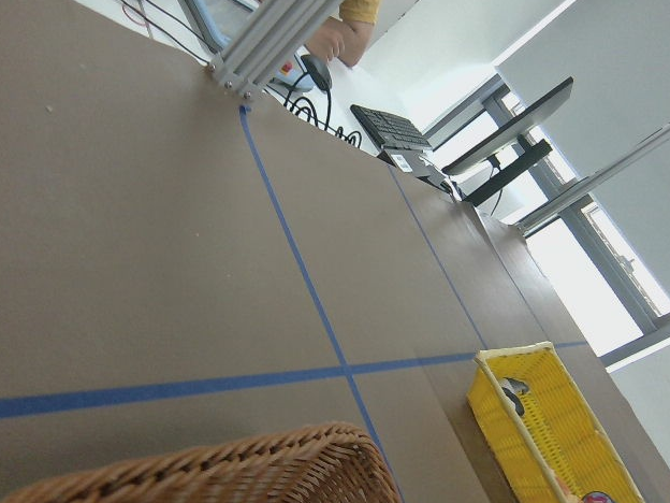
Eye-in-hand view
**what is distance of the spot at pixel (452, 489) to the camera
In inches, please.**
The depth is 20.0 inches.

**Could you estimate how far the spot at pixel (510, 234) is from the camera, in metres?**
Roughly 1.465 metres from the viewpoint.

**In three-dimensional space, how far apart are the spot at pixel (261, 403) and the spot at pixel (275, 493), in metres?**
It comes to 0.080 metres.

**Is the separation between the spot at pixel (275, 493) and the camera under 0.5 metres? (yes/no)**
yes

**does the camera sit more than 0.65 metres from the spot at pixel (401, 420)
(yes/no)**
no

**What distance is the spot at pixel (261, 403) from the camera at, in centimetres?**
Close to 38.4 centimetres.

